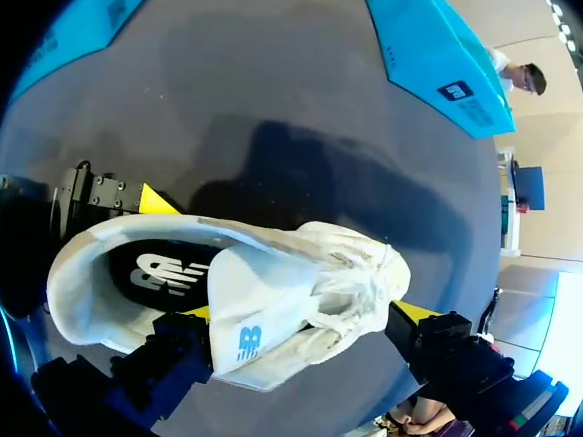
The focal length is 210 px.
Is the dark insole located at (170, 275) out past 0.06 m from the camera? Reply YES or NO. YES
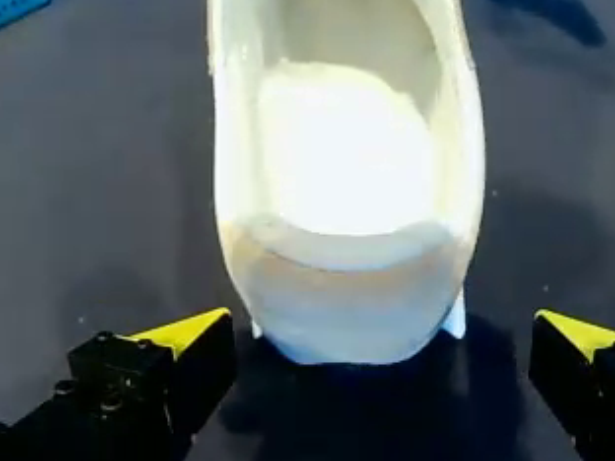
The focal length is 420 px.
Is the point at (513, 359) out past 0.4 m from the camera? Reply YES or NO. NO
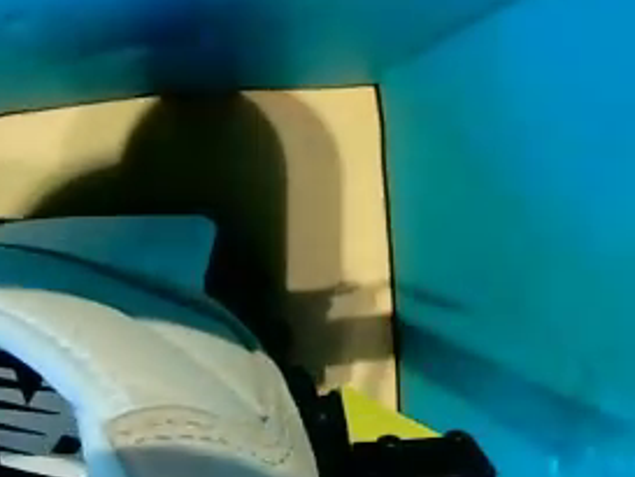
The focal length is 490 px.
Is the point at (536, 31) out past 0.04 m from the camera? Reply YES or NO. YES
